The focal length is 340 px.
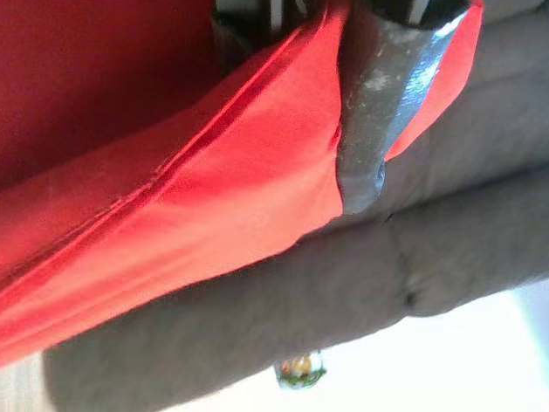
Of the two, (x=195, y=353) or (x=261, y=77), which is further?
(x=195, y=353)

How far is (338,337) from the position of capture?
614 millimetres

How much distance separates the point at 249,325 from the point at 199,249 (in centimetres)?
54.1

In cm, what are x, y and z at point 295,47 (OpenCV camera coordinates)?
(0.3, -2.4, 5.3)

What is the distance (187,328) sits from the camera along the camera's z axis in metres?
0.567

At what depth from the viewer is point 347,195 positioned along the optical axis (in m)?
0.081

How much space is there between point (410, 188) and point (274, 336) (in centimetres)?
38.6

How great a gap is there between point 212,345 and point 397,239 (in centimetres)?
38.9

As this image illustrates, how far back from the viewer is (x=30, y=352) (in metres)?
0.078

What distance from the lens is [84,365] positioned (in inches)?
21.91

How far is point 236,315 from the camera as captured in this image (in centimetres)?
57.6

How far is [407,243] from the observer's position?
2.136ft

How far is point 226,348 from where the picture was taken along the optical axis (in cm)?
57.0

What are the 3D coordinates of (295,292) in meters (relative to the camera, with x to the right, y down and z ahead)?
(0.036, 0.151, 0.594)

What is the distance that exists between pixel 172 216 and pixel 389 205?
0.672 meters

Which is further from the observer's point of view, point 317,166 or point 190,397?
point 190,397

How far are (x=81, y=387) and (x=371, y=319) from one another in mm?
503

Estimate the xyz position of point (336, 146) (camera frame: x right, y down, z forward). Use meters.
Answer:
(0.011, -0.011, 0.063)

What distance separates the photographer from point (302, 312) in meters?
0.590

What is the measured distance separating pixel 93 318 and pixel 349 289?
0.572 metres

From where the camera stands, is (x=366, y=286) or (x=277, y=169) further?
(x=366, y=286)
